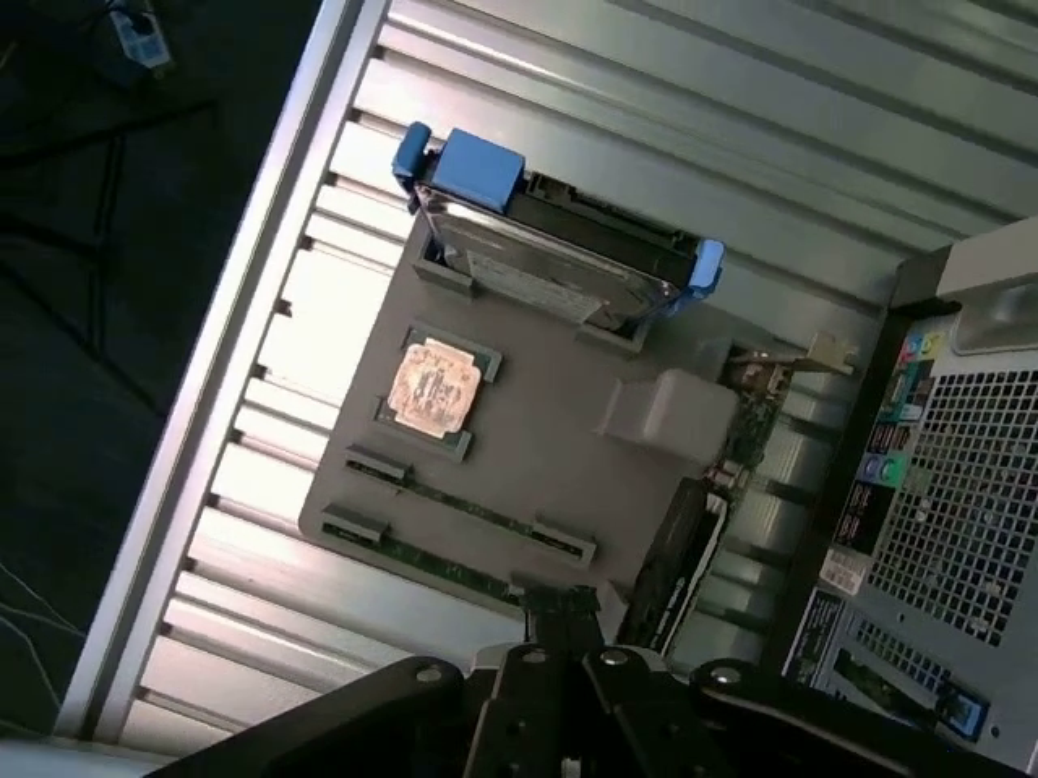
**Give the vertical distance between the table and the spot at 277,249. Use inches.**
0.0in

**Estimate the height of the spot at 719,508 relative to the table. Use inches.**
3.1in

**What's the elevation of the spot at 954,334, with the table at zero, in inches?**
2.3in

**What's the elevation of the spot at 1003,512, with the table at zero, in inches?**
4.9in

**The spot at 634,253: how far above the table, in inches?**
6.1in

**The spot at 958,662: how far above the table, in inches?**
5.0in

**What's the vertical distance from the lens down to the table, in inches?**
14.6in

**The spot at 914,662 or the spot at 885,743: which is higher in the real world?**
the spot at 885,743

